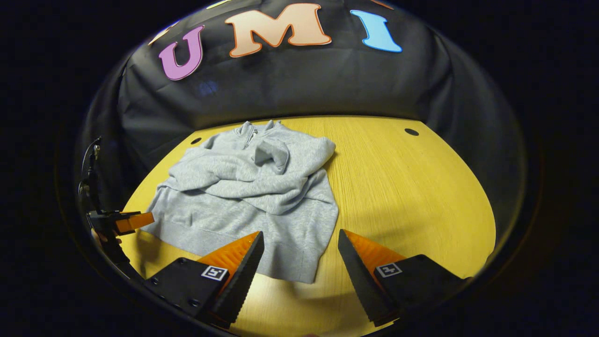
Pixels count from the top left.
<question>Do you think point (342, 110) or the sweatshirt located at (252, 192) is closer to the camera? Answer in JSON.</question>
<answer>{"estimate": "sweatshirt located at (252, 192)"}</answer>
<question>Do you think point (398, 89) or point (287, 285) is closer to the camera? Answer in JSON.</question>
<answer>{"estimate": "point (287, 285)"}</answer>
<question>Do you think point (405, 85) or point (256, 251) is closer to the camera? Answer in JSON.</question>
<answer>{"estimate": "point (256, 251)"}</answer>
